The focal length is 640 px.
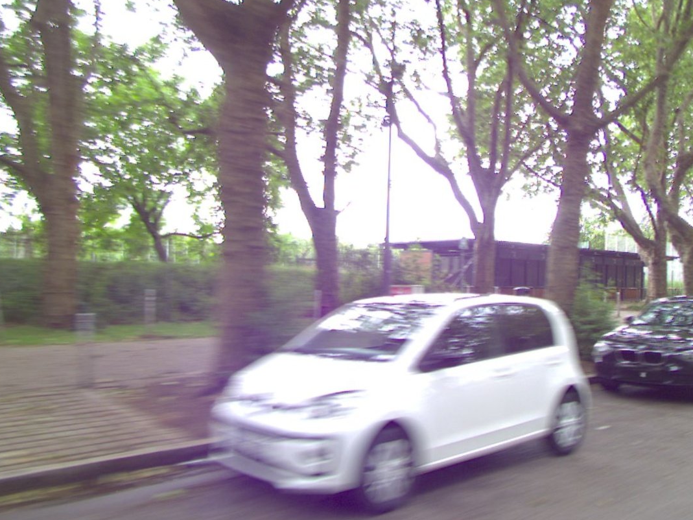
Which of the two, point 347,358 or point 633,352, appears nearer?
point 347,358

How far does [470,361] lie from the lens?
507 cm

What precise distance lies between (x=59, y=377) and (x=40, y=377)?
0.82 feet

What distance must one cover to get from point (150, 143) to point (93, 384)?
580 inches

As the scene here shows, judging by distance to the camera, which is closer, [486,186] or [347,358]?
[347,358]

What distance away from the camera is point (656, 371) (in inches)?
352

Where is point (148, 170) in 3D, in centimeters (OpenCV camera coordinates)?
(-675, -292, 2190)

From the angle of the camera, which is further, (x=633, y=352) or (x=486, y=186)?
(x=486, y=186)

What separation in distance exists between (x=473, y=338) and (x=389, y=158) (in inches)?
554

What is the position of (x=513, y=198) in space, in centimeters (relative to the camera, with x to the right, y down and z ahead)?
(1028, -363, 4016)

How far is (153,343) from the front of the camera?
11.9m

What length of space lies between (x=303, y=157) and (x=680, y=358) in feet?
44.9

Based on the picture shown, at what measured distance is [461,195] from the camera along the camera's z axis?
23.6 m

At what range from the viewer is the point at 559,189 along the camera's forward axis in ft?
41.5

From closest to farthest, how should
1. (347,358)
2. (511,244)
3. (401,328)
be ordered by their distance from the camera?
(347,358)
(401,328)
(511,244)

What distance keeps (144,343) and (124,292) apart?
503 cm

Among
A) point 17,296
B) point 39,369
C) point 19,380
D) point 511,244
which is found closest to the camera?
point 19,380

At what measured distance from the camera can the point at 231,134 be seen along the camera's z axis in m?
7.65

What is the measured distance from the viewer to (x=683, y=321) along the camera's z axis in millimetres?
10313

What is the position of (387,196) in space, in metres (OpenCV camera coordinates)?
(1.25, -1.85, 19.47)

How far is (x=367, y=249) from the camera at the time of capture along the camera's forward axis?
66.6 ft

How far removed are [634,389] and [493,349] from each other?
5.27 m

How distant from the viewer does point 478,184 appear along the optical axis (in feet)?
75.6
